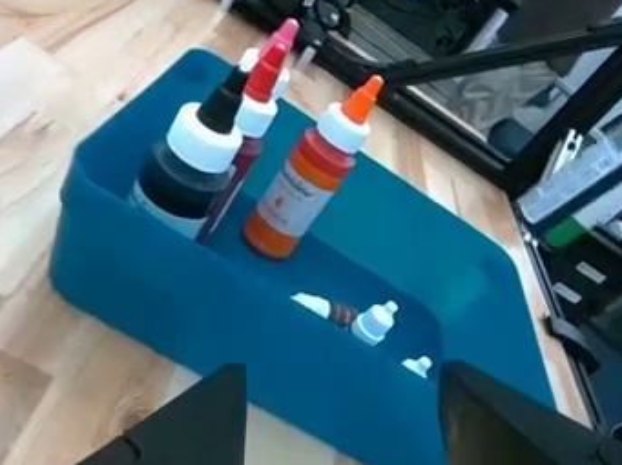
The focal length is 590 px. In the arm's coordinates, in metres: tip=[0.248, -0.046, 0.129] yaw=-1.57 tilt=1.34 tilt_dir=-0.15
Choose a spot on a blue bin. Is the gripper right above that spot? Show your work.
Blue bin: at (252, 349)
Where the gripper would land: below the picture
Gap right in the picture ≈ 0.026 m
Gap up in the picture ≈ 0.116 m
Picture right, in the arm's axes = (cos(yaw), sin(yaw)) = (cos(-1.57), sin(-1.57)) = (0.001, -1.000)
Picture up, in the arm's axes = (-sin(yaw), cos(yaw)) = (1.000, 0.001)
Move = gap right * picture right + gap up * picture up = 0.026 * (0.001, -1.000) + 0.116 * (1.000, 0.001) = (0.116, -0.026) m
New position = tip + move = (0.248, -0.046) + (0.116, -0.026) = (0.364, -0.072) m
Distance to move = sqrt(0.116^2 + (-0.026)^2) = 0.119 m
Lined up (within 0.02 m)? 0.119 >= 0.02, so no
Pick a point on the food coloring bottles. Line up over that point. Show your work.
Food coloring bottles: at (300, 185)
Where the gripper would land: below the picture
Gap right in the picture ≈ 0.030 m
Gap up in the picture ≈ 0.228 m
Picture right, in the arm's axes = (cos(yaw), sin(yaw)) = (cos(-1.57), sin(-1.57)) = (0.001, -1.000)
Picture up, in the arm's axes = (-sin(yaw), cos(yaw)) = (1.000, 0.001)
Move = gap right * picture right + gap up * picture up = 0.030 * (0.001, -1.000) + 0.228 * (1.000, 0.001) = (0.228, -0.030) m
New position = tip + move = (0.248, -0.046) + (0.228, -0.030) = (0.476, -0.076) m
Distance to move = sqrt(0.228^2 + (-0.030)^2) = 0.230 m
Lined up already (within 0.02 m)? 0.230 >= 0.02, so no
